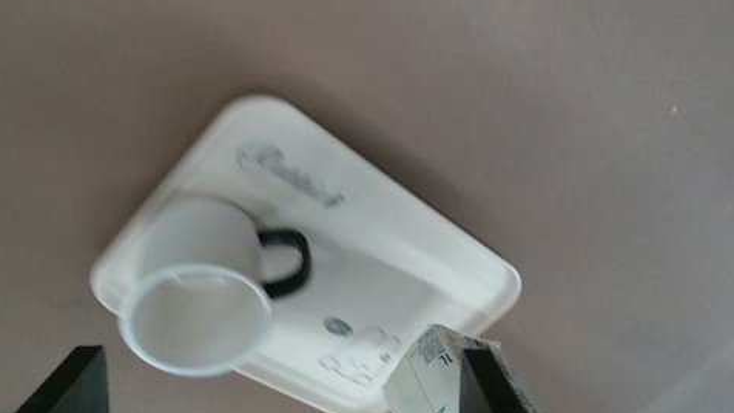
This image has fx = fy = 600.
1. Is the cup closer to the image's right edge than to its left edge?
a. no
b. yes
a
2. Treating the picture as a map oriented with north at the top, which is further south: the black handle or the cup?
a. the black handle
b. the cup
b
